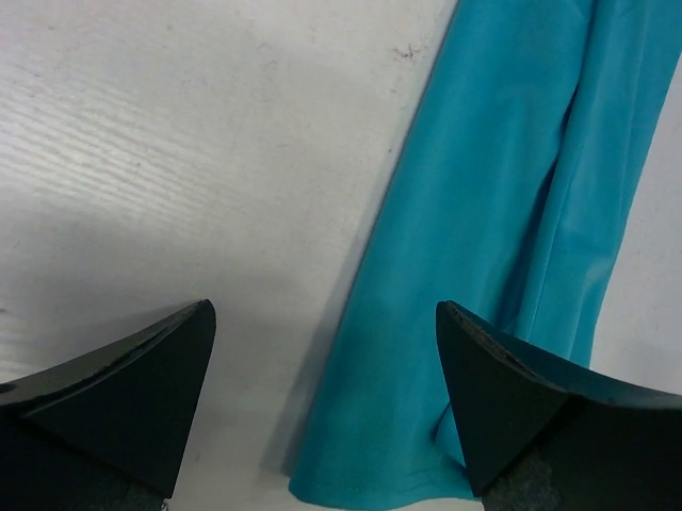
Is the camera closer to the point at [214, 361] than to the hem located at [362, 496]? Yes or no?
yes
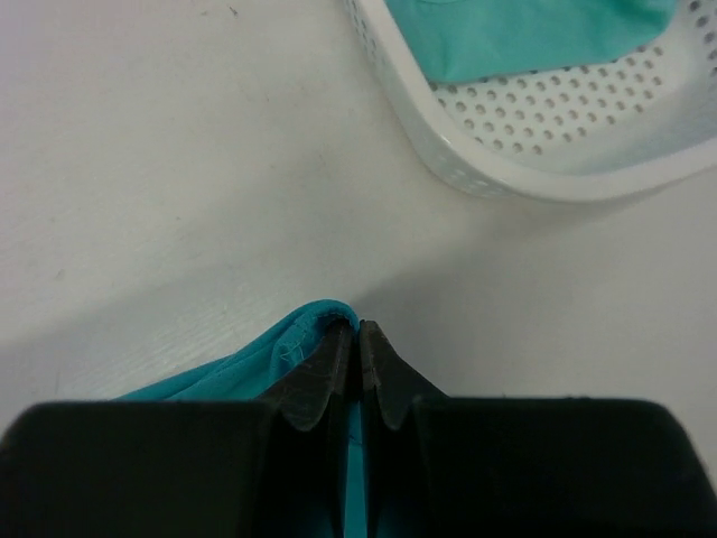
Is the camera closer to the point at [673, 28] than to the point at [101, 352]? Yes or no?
no
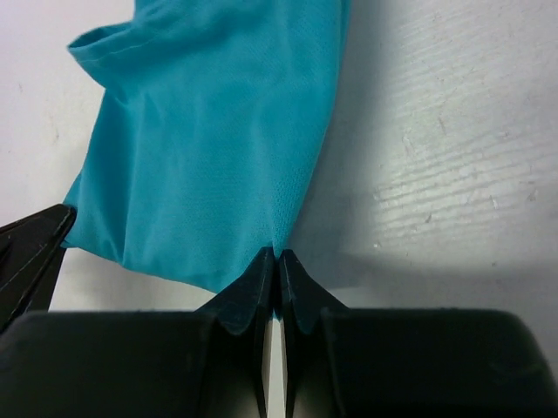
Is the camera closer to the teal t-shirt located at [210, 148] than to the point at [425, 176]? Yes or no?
no
